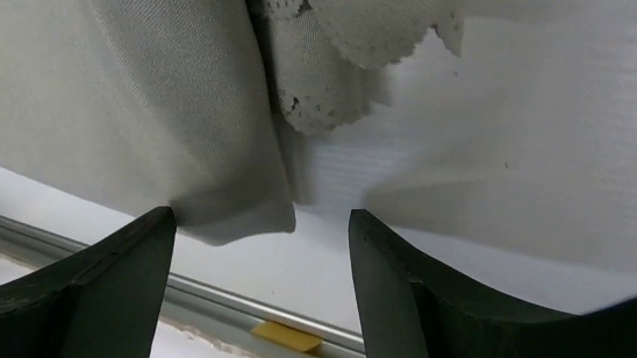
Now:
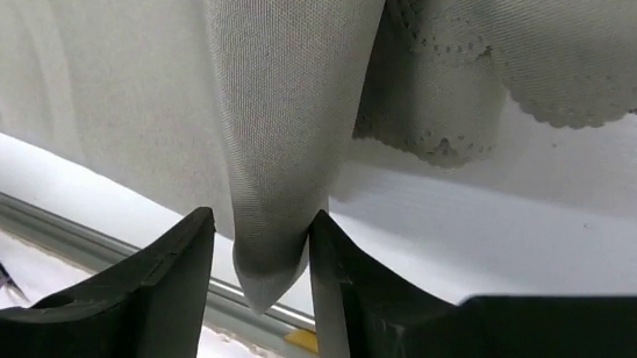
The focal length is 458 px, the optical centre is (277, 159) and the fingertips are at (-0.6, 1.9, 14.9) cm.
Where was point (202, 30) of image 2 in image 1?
[86, 8]
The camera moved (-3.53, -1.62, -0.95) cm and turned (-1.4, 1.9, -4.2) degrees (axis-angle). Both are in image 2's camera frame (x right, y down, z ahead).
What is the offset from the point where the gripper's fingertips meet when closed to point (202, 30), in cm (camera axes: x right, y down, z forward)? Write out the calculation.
In image 1: (86, 8)
Lens distortion: small
With the camera's turn undone = (86, 8) rotated by (1.4, -1.9, 4.2) degrees = (78, -21)
Parallax in x = 78 − 202 = -124 px
Pixels from centre = 78 − 277 = -199 px
Depth = (focal length × move right − pixels from centre × move ahead) / parallax = (458 × (-3.53) − (-199) × (-0.95)) / (-124) = (-1616.74 − 189.05) / (-124) = -1805.79 / (-124) = 14.6 cm
Right of the camera = (x − centre x) × depth / focal length = (202 − 277) × 14.6 / 458 = -2.4 cm
Down from the camera = (y − centre y) × depth / focal length = (30 − 159) × 14.6 / 458 = -4.1 cm
Offset = (right, down, depth) − fingertips = (-2.4, -4.1, 14.6) − (-0.6, 1.9, 14.9) = (-1.8, -6.0, -0.3) cm
If I closed now, would that point be between the fingertips? no
